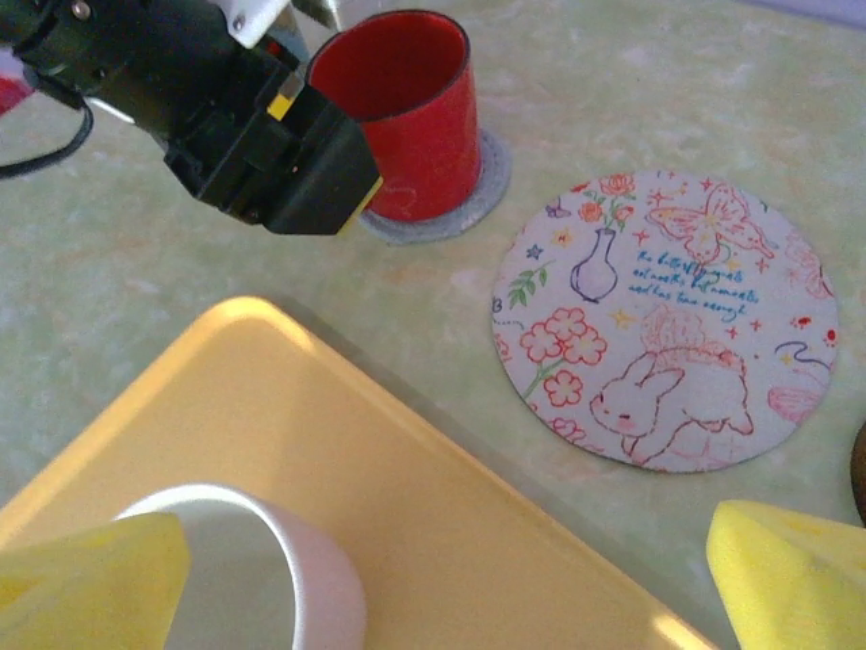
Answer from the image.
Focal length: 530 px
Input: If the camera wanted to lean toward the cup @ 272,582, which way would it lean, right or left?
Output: left
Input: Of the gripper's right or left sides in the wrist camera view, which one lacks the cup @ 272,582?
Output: right
